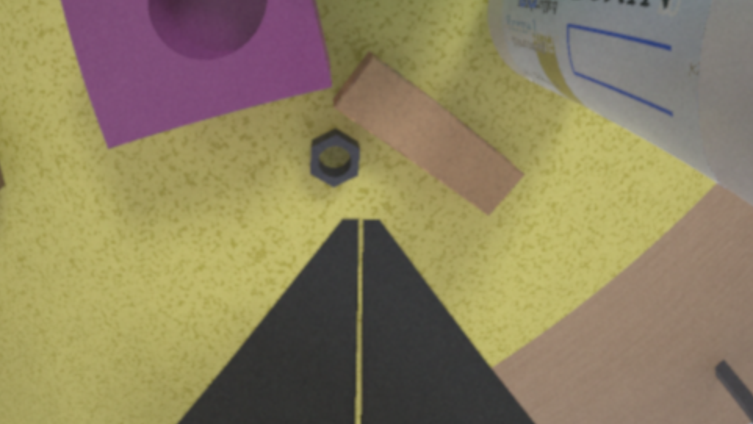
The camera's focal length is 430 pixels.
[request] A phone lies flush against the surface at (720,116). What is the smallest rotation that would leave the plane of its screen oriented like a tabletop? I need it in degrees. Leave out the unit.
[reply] 90
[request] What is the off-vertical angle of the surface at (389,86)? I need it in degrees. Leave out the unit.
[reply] 90
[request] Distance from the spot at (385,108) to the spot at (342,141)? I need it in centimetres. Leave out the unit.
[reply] 2.2
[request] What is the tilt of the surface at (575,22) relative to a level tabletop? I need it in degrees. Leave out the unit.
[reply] 90
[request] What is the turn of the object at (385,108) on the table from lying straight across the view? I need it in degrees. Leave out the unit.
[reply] 38
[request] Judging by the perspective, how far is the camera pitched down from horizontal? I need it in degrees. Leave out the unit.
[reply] 61
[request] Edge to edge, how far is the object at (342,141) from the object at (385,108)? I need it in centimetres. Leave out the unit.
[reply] 0.9
